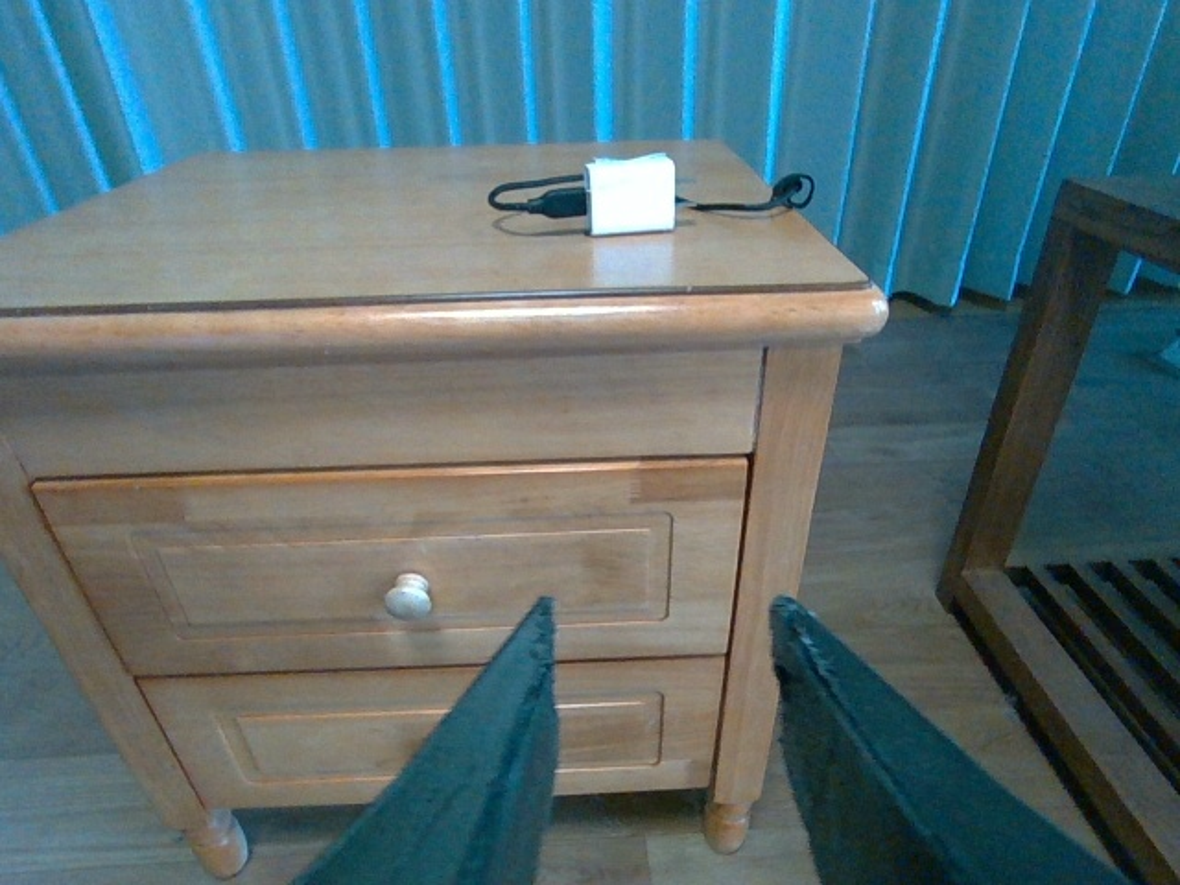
In this photo, of the dark wooden rack at pixel (1026,397) and the knob at pixel (408,596), the more distant one is the dark wooden rack.
The physical width of the knob at pixel (408,596) comes out to 24 mm.
The direct distance between the dark wooden rack at pixel (1026,397) and the knob at pixel (408,596) works out to 610 mm.
